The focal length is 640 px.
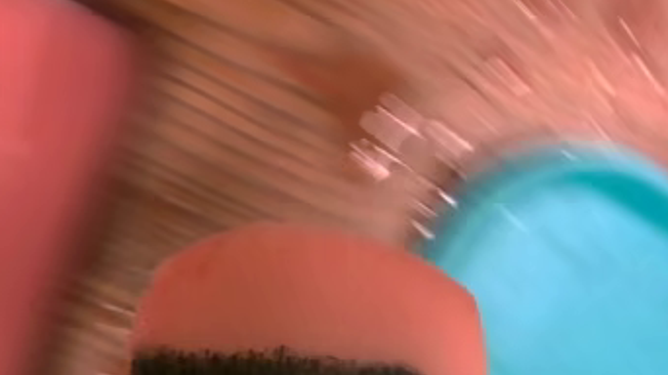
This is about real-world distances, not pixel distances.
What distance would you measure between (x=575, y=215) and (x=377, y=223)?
6.9 centimetres

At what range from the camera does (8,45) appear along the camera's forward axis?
0.226 metres

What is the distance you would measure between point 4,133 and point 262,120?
0.096 meters

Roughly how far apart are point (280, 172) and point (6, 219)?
10.5 cm

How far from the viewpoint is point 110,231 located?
0.234 metres

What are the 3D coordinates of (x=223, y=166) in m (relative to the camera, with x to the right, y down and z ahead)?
(-0.041, -0.007, 0.234)

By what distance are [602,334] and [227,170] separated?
14.9cm

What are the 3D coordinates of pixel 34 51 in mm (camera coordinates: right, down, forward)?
(-109, -49, 226)

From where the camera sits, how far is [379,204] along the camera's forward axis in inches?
9.24

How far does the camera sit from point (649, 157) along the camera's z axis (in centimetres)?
23.3

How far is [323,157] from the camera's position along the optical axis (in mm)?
234

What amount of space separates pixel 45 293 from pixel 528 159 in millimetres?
186

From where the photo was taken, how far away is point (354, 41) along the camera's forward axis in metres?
0.232

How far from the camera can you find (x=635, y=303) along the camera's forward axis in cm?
23.3

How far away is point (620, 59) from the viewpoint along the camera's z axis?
0.759ft

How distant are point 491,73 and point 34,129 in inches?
6.54

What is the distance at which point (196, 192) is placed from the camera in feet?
0.770

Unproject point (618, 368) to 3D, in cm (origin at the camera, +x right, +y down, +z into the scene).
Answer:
(10.3, 6.6, 23.4)
